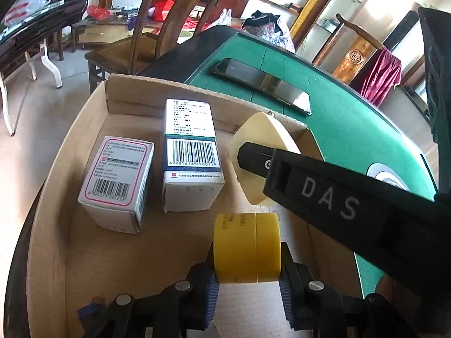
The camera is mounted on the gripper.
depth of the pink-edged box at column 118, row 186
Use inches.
About 3.4 inches.
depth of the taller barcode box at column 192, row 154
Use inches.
About 4.4 inches.
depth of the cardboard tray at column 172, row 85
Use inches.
About 5.3 inches.
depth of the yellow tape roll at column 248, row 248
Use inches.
About 3.6 inches.
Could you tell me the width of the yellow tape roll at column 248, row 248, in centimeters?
About 3.2 centimeters.
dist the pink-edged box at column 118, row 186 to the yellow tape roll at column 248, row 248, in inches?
About 2.8 inches.
